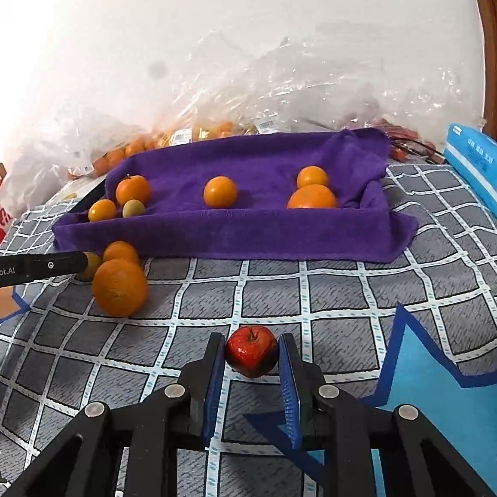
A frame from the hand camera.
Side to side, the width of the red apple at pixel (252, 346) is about 2.3cm.
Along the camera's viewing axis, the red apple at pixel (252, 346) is 11.0cm out.
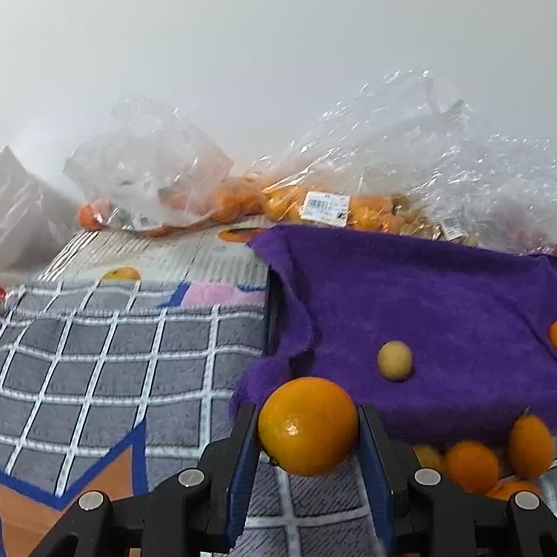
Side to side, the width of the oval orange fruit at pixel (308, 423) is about 3.2cm.
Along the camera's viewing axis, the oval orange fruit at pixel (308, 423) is 9.8cm out.
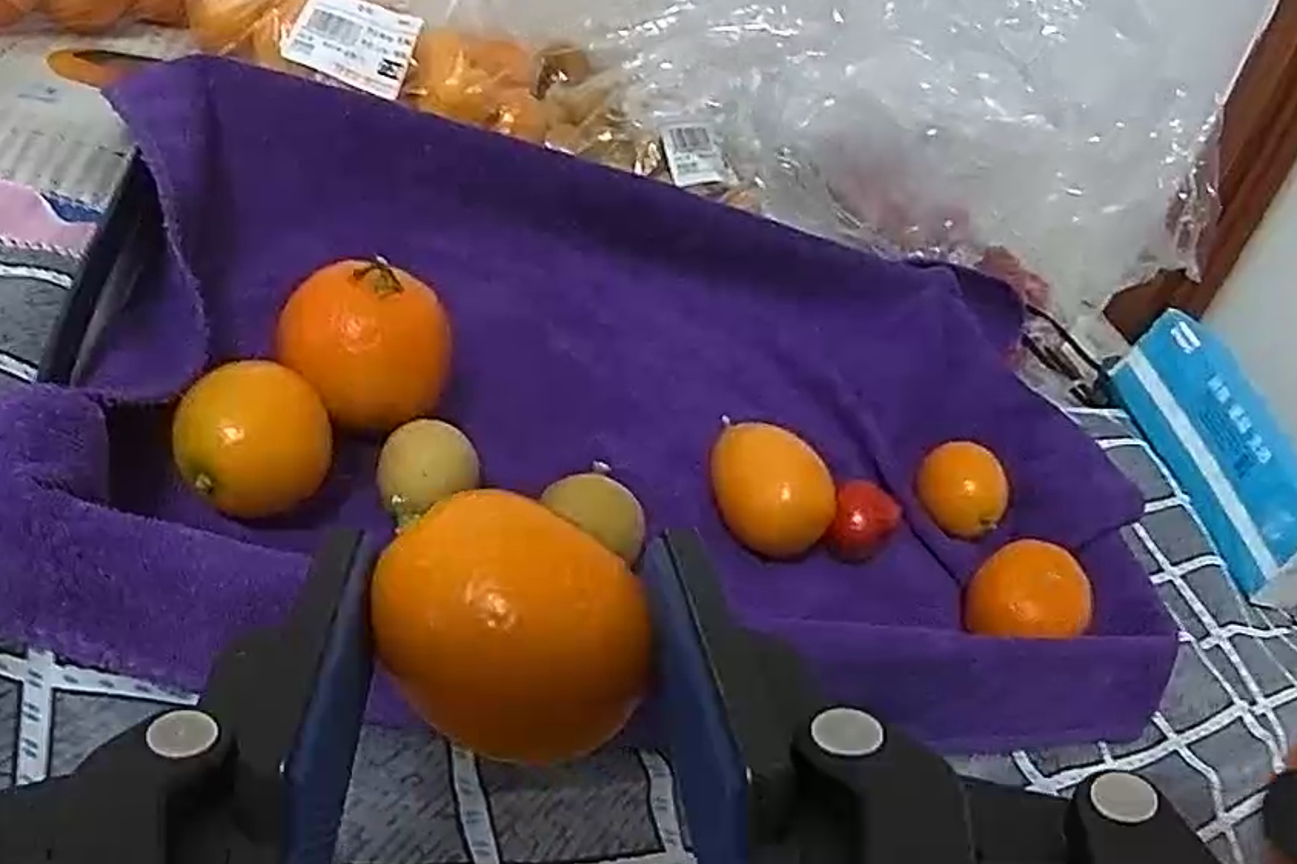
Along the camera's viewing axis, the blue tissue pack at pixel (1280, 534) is 32.2cm out.
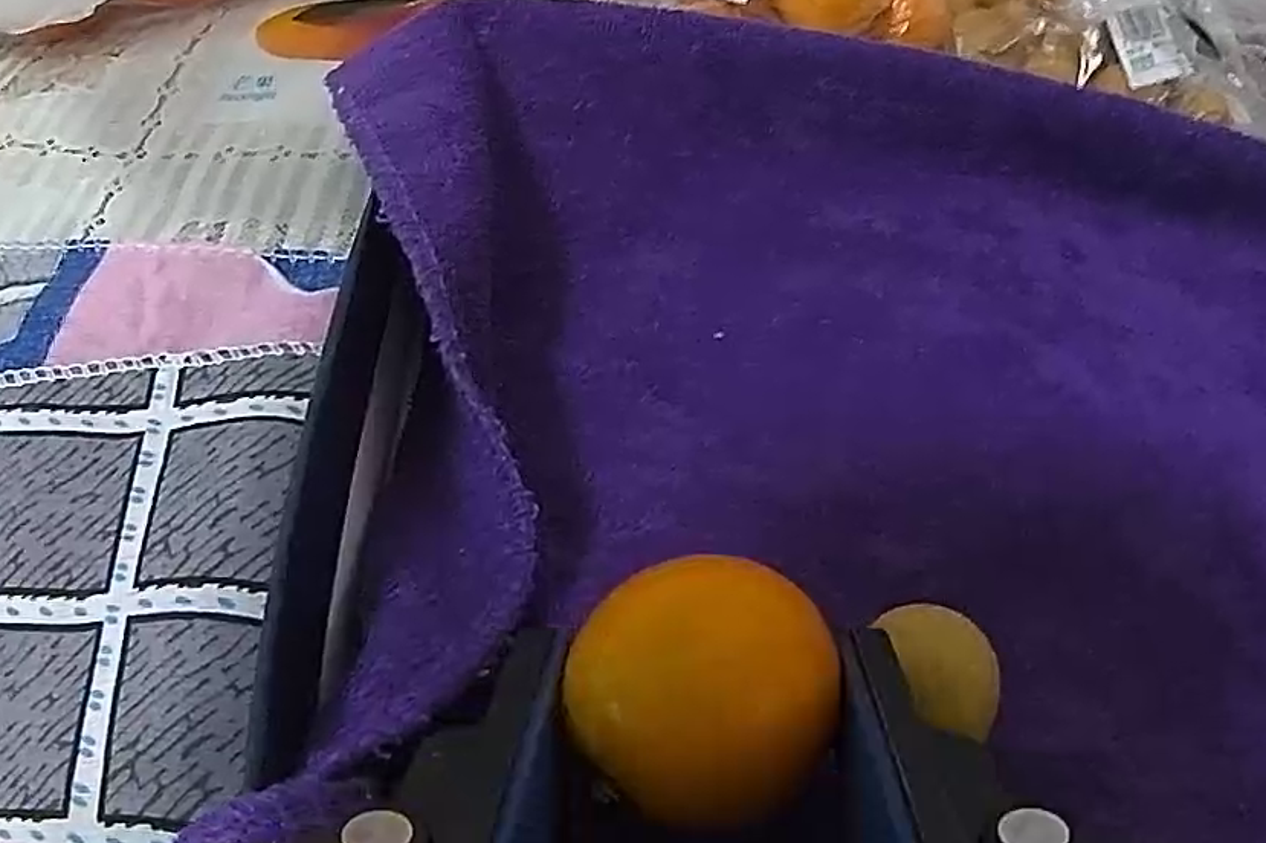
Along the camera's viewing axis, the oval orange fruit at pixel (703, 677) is 9.9cm out.
